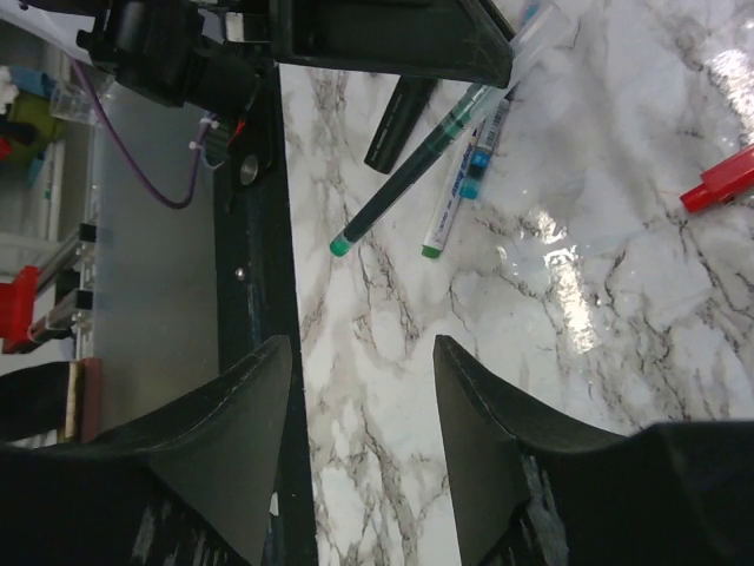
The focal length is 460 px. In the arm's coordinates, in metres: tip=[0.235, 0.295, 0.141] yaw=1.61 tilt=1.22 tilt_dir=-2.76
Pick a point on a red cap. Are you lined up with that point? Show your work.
Red cap: pixel (728, 179)
Going straight down, the gripper lands at: (533, 360)
Offset right in the image ≈ 0.095 m
Offset up in the image ≈ 0.066 m
Image right, in the arm's axes = (cos(yaw), sin(yaw)) = (cos(1.61), sin(1.61)) = (-0.039, 0.999)
Image up, in the arm's axes = (-sin(yaw), cos(yaw)) = (-0.999, -0.039)
Move = offset right × image right + offset up × image up = 0.095 × (-0.039, 0.999) + 0.066 × (-0.999, -0.039) = (-0.070, 0.092) m
Goal = tip + move = (0.235, 0.295) + (-0.070, 0.092) = (0.165, 0.387) m
Length of the move = √((-0.070)² + 0.092²) = 0.116 m
Lined up (within 0.02 m)? 0.116 ≥ 0.02, so no
